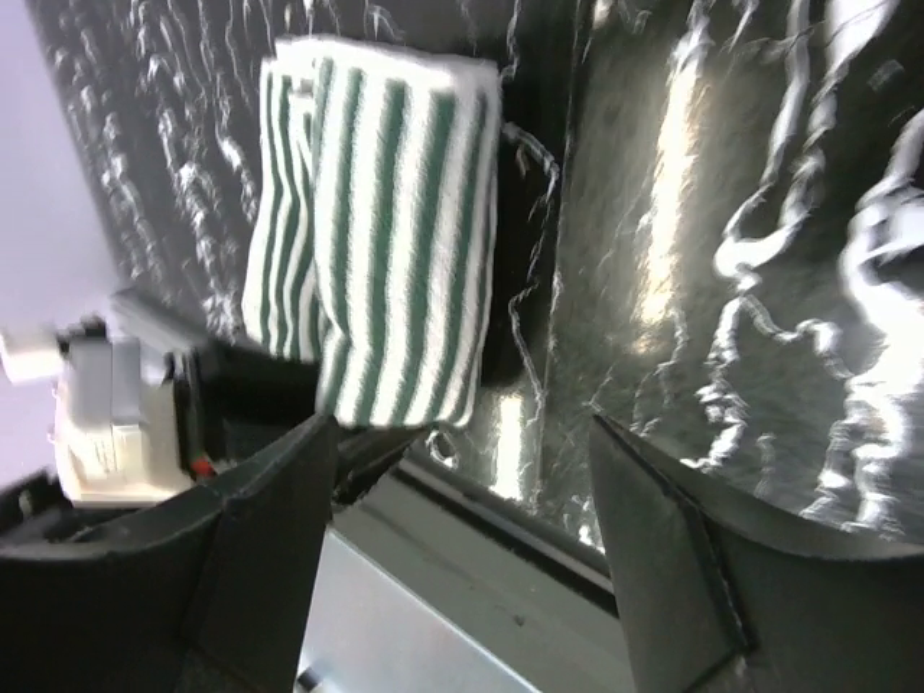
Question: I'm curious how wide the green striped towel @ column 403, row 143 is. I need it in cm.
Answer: 7.2

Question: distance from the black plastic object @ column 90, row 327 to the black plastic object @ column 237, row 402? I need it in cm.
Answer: 7.2

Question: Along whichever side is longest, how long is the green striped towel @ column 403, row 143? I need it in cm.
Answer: 16.0

